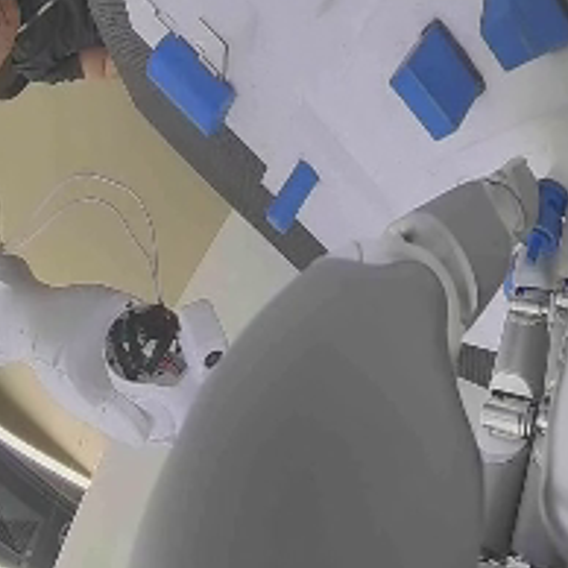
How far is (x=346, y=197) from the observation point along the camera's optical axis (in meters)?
0.246

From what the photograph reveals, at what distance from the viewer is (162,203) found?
5.211 feet

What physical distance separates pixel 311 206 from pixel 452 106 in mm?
211

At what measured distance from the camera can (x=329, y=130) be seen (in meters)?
0.210

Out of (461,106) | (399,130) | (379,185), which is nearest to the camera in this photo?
(461,106)

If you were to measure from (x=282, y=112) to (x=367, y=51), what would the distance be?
0.114 m

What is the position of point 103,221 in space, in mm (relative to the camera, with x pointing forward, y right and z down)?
(1532, -702, -196)

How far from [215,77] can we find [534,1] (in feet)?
0.760

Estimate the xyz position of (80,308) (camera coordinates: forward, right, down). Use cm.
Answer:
(40.3, -21.1, 1.6)

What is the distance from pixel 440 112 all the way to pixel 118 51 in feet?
1.694

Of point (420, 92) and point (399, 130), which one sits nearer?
point (420, 92)

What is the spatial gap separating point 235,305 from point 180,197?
0.412 metres

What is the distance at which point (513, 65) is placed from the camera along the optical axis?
6.9 cm

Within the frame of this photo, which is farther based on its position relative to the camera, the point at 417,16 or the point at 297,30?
the point at 297,30

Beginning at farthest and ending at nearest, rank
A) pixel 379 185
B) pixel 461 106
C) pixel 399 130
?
1. pixel 379 185
2. pixel 399 130
3. pixel 461 106

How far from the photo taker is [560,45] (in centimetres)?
6.6

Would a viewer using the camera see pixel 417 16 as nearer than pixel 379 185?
Yes

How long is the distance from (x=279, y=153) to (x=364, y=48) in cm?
14.1

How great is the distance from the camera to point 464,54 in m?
0.097

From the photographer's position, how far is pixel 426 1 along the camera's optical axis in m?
0.096

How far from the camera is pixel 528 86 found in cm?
8.7

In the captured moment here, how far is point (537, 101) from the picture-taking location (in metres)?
0.088

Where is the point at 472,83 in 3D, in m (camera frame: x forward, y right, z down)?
(0.098, 0.050, -0.047)
